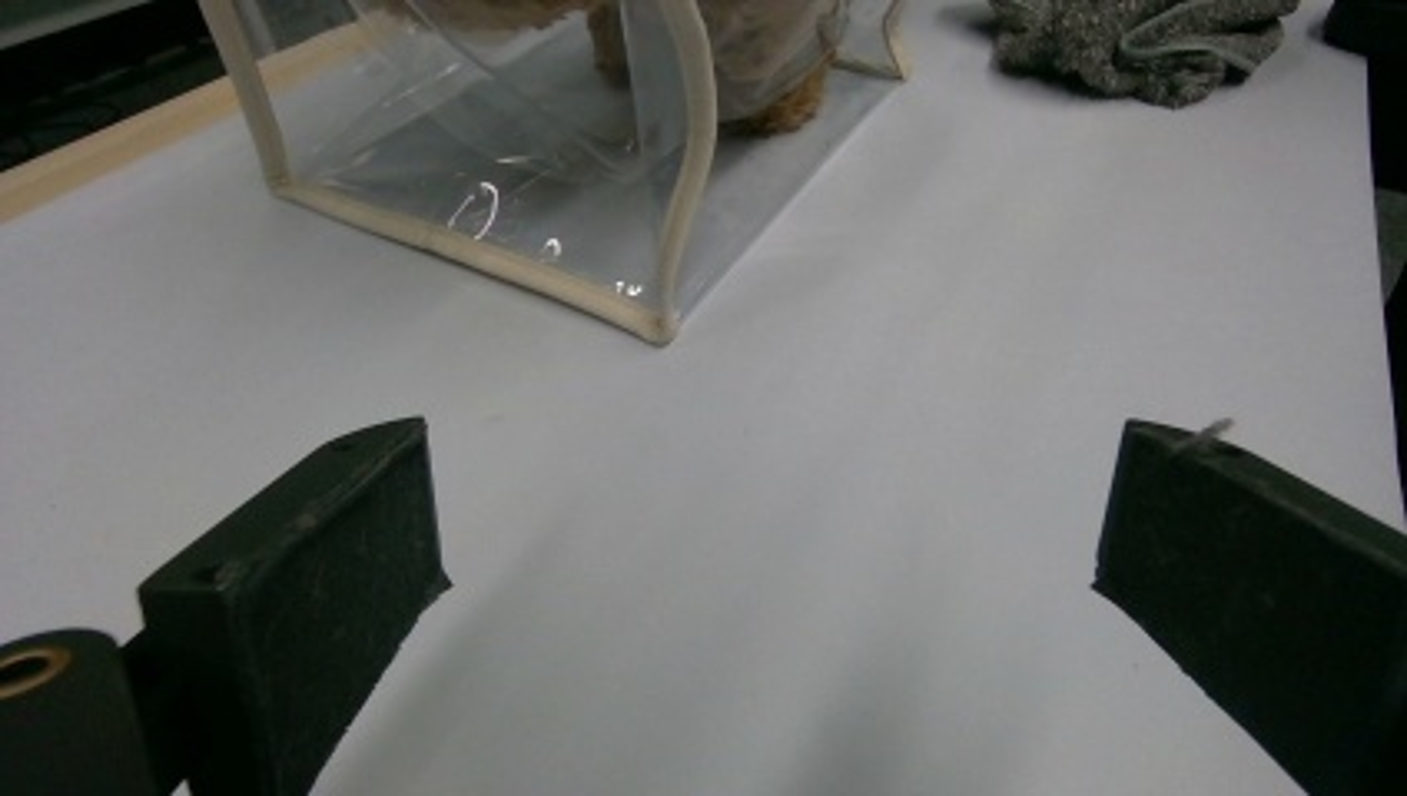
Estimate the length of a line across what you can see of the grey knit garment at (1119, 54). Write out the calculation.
Physical span ≈ 14.1 cm
Endpoints: (997, 54), (1269, 54)
Apparent span = 1269 − 997 = 272 px
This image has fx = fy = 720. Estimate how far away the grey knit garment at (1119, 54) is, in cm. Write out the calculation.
Distance = focal length × physical span ÷ apparent span = 720 × 14.1 ÷ 272 = 37.3 cm
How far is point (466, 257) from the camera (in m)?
0.285
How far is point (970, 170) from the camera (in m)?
0.336
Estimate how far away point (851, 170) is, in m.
0.336
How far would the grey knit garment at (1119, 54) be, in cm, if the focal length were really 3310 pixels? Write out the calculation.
Distance = focal length × physical span ÷ apparent span = 3310 × 14.1 ÷ 272 = 171.6 cm
